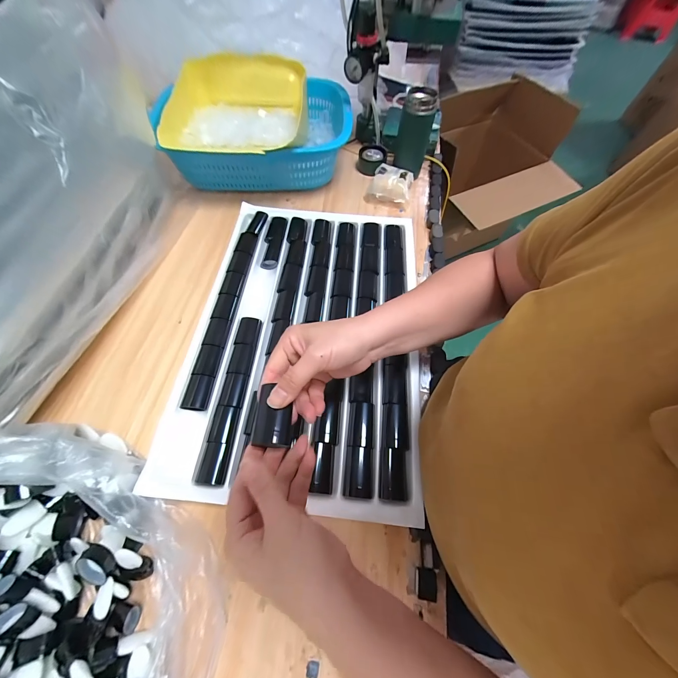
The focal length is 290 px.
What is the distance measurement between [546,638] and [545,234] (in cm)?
28.2

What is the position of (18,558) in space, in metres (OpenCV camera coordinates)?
(-0.320, 0.219, 0.287)

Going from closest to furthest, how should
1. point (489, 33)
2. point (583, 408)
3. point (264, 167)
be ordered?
1. point (583, 408)
2. point (264, 167)
3. point (489, 33)

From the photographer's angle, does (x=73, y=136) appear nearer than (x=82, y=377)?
Yes

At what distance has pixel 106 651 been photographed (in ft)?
0.877

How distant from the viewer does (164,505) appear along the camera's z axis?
328mm

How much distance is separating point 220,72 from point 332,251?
47.3 centimetres

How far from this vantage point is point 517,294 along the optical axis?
1.051 ft

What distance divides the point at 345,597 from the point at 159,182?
66.9cm

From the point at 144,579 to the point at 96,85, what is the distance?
54.1 cm

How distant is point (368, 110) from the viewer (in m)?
0.666

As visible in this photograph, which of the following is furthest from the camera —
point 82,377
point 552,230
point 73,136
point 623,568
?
point 82,377

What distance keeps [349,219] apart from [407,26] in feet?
1.135

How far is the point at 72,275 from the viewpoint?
366 mm

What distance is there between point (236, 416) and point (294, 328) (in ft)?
0.562

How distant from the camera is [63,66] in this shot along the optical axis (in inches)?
11.10

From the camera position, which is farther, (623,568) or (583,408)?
(583,408)

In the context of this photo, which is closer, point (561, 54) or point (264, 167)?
point (264, 167)

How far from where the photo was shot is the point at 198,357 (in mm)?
420

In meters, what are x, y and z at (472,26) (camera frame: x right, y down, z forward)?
(0.552, -1.289, 1.188)

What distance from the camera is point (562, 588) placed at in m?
0.138

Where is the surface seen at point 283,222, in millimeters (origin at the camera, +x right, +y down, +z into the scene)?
(-108, -227, 562)

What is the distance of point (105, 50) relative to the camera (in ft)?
1.124
